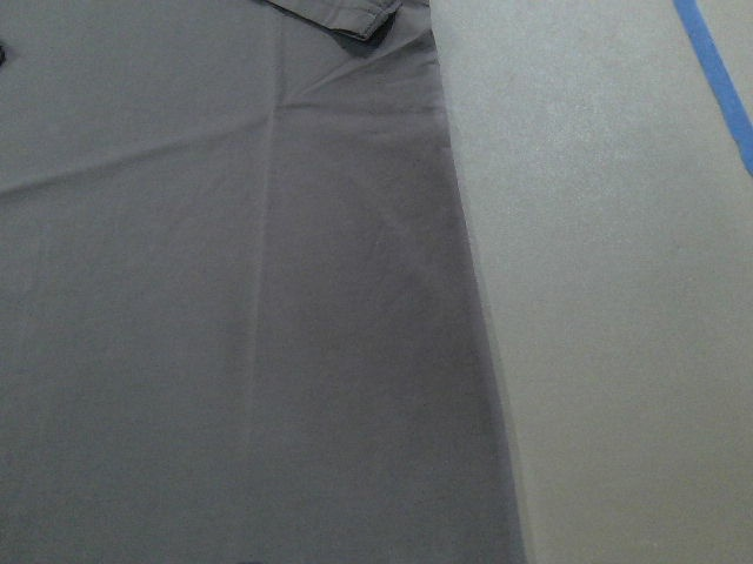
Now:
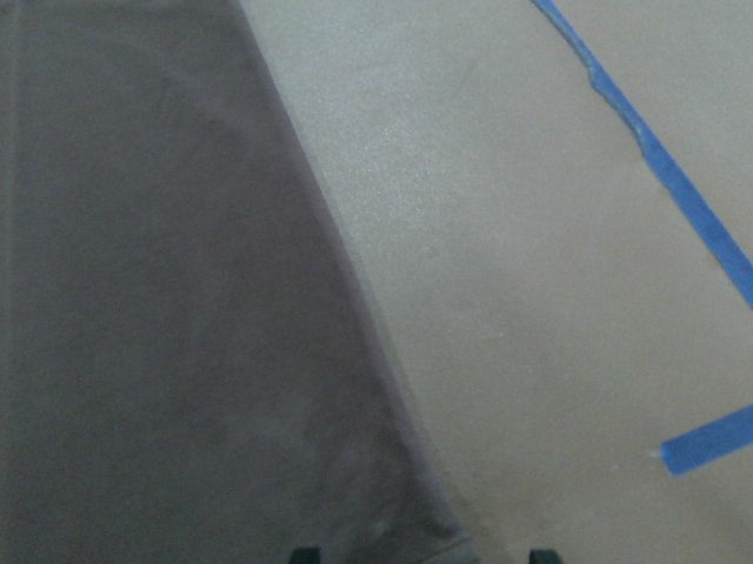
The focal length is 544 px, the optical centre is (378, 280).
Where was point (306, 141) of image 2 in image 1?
[489, 314]
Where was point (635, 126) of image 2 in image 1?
out of view
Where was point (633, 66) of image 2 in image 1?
out of view
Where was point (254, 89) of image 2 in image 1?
[452, 249]
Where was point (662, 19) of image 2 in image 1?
out of view
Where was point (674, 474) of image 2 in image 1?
out of view
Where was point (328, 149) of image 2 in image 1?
[507, 328]
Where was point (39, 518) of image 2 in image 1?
out of view
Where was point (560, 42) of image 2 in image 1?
out of view
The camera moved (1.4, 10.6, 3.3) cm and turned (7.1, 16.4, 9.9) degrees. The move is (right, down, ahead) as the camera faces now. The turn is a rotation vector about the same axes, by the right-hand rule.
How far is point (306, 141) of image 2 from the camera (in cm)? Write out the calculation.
In image 1: (489, 314)
Lens distortion: small
Corrected for the turn = (489, 314) rotated by (-7.1, -16.4, -9.9) degrees = (343, 375)
Shift in y = 375 - 141 = 234 px
Pixels from centre = 375 - 280 = 95 px
Depth = (focal length * move down - pixels from centre * move ahead) / shift = (544 * 10.6 - 95 * 3.3) / 234 = (5766.4 - 313.5) / 234 = 5452.9 / 234 = 23.3 cm
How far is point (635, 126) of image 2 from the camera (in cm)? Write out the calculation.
In image 1: out of view, so can't triangulate
Depth: about 22.3 cm
